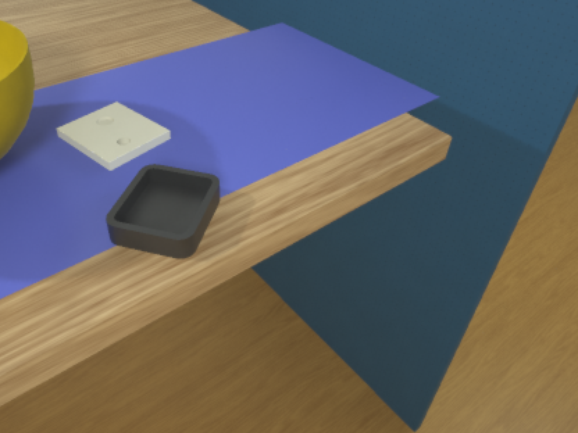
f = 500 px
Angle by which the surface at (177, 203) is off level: 0°
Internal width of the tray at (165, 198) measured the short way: 55 millimetres
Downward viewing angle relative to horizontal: 42°
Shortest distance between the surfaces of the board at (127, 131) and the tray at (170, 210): 37 millimetres
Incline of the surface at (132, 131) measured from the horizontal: 1°
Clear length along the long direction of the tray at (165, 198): 66 millimetres
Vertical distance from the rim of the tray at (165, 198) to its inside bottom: 13 millimetres
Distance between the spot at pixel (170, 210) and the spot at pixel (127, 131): 118 millimetres
